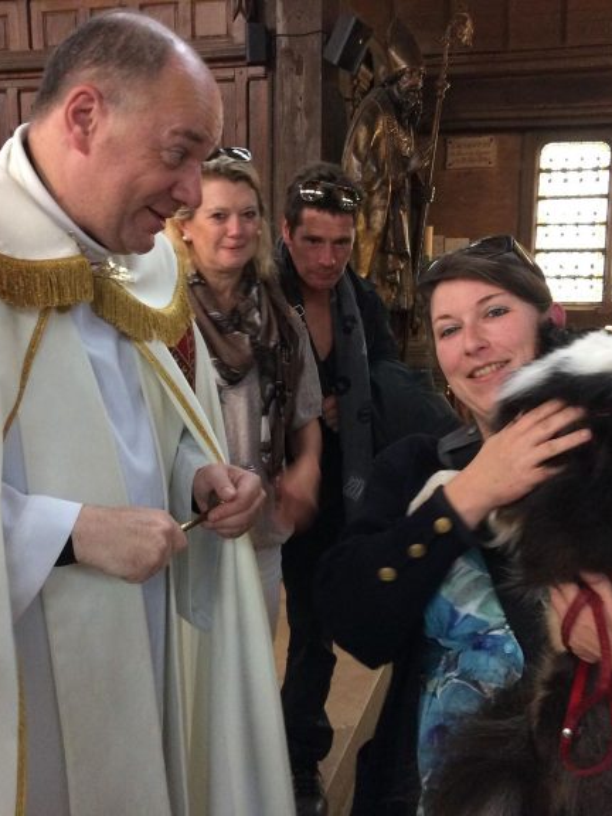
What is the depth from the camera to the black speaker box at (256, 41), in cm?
516.8
